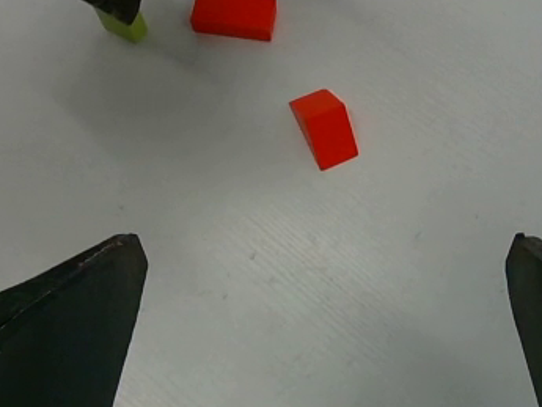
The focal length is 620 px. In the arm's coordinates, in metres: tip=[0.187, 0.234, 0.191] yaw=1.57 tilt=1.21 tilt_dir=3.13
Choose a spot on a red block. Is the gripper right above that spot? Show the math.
Red block: pixel (321, 113)
Where the gripper would land: (319, 327)
Error right in the image ≈ 0.001 m
Error up in the image ≈ 0.114 m
Image right, in the arm's axes = (cos(yaw), sin(yaw)) = (cos(1.57), sin(1.57)) = (0.001, 1.000)
Image up, in the arm's axes = (-sin(yaw), cos(yaw)) = (-1.000, 0.001)
Move = error right · image right + error up · image up = 0.001 · (0.001, 1.000) + 0.114 · (-1.000, 0.001) = (-0.114, 0.001) m
Goal = tip + move = (0.187, 0.234) + (-0.114, 0.001) = (0.073, 0.235) m
Length of the move = √((-0.114)² + 0.001²) = 0.114 m
Lined up (within 0.02 m)? 0.114 ≥ 0.02, so no
